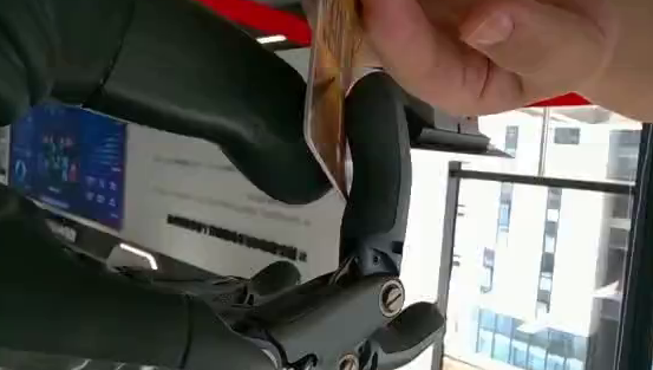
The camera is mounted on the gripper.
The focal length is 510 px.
Along the viewing direction, how far away is point (633, 302)? (in centimeters) Format: JSON
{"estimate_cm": 277}

how far is it point (268, 237) to point (633, 302)
(in centimeters) Format: JSON
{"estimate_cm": 225}

Is point (601, 134) less than 600 cm from the camera? Format: JSON
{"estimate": true}

Along the viewing direction, how far away is point (616, 252)? (in centimeters) Format: JSON
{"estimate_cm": 296}

